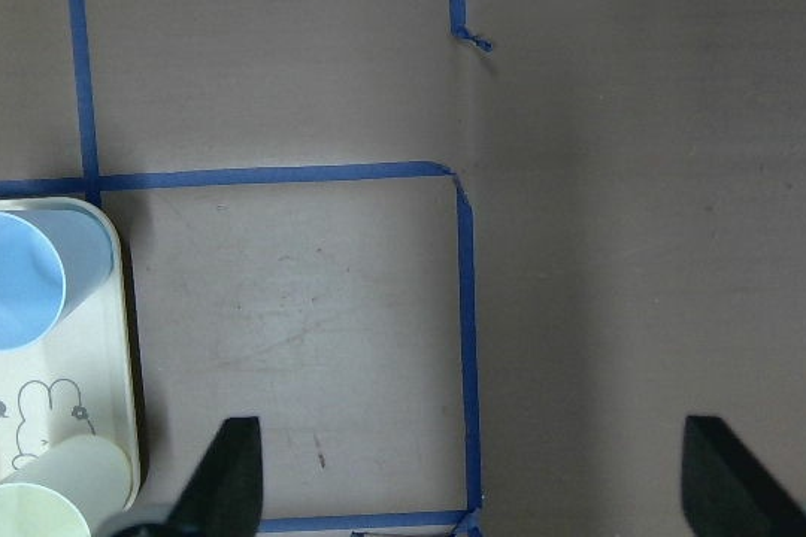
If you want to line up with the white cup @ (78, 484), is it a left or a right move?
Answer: left
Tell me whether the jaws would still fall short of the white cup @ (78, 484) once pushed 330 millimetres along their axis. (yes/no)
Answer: no
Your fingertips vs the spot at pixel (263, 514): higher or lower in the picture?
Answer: higher
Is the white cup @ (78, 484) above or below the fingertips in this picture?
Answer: below
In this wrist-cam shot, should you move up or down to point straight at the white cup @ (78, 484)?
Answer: down
